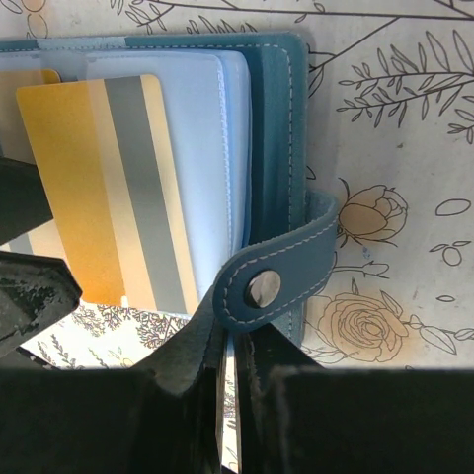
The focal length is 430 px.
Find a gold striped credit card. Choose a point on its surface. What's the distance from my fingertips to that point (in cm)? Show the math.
Where the fingertips would meet: at (230, 294), depth ≈ 14.9 cm
Gold striped credit card: at (94, 120), depth ≈ 13.1 cm
Ahead = object depth - fingertip depth = 13.1 - 14.9 = -1.8 cm
Right of the fingertips ≈ -4.2 cm
Down from the fingertips ≈ -5.6 cm
Straight-line distance = sqrt(ahead^2 + right^2 + down^2) = sqrt((-1.8)^2 + (-4.2)^2 + (-5.6)^2) = 7.2 cm
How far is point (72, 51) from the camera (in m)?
0.133
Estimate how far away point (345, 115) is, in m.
0.112
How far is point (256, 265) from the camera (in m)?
0.095
